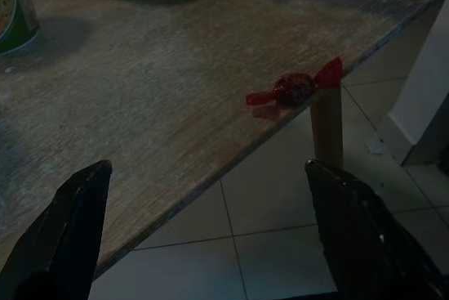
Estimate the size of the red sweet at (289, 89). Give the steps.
Physical span ≈ 3.1 cm
Opposite edges: (273, 89), (314, 89)
Span in the image = 314 - 273 = 41 px
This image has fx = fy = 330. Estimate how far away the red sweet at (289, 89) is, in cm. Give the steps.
Distance from the camera = focal length · physical span / span in the image = 330 · 3.1 / 41 = 25.0 cm
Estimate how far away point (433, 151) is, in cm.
90.2
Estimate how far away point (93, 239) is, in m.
0.09
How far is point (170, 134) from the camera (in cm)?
22.4
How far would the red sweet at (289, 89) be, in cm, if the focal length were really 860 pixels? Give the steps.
Distance from the camera = focal length · physical span / span in the image = 860 · 3.1 / 41 = 65.0 cm
